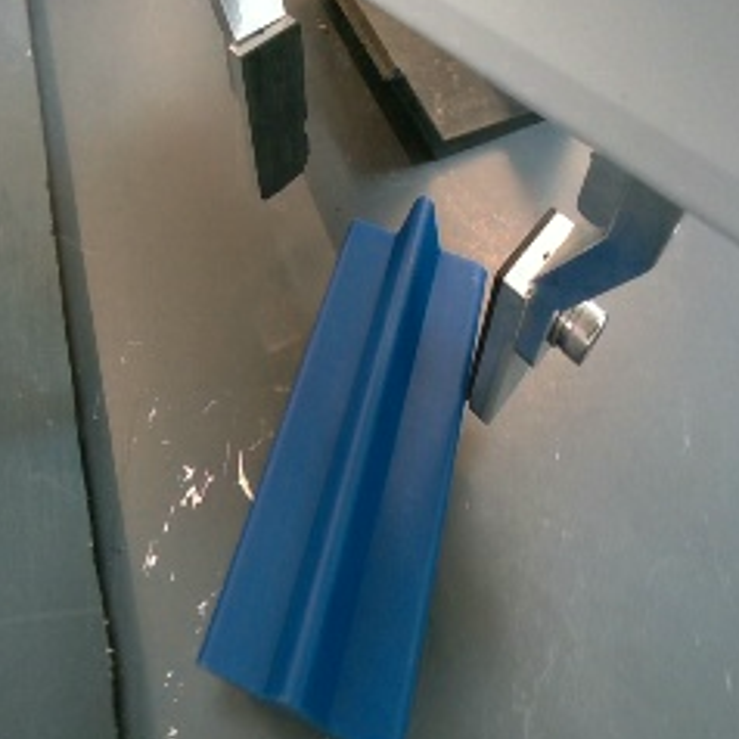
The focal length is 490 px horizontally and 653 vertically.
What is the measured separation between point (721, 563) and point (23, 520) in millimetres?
187

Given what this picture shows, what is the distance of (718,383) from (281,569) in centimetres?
15.5

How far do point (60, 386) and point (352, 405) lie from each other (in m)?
0.086

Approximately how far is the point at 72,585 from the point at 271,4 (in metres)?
0.134

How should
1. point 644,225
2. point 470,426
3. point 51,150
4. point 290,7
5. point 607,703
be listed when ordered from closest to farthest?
point 644,225, point 607,703, point 470,426, point 51,150, point 290,7

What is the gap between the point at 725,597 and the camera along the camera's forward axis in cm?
13.9

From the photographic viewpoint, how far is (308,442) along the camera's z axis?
11.7cm

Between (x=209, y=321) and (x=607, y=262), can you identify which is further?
(x=209, y=321)

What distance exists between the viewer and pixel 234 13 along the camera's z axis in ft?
0.465

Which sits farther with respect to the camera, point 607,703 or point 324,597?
point 607,703

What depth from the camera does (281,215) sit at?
0.185 metres

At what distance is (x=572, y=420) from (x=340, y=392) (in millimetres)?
81

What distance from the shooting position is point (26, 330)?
0.135 meters

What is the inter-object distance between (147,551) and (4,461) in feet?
0.127

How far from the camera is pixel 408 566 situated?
0.350 feet

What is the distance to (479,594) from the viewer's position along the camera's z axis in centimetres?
13.4

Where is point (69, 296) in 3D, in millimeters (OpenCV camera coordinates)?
(-104, -19, 163)

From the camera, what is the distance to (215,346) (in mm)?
160

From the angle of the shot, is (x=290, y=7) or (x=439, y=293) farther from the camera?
(x=290, y=7)

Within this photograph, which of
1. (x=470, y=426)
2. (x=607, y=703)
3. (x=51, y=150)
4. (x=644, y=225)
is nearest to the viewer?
(x=644, y=225)

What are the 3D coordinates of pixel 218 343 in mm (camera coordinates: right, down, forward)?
(-50, -7, 160)

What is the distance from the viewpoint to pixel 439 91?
0.696 ft

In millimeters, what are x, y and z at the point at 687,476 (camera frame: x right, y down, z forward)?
(99, 25, 153)
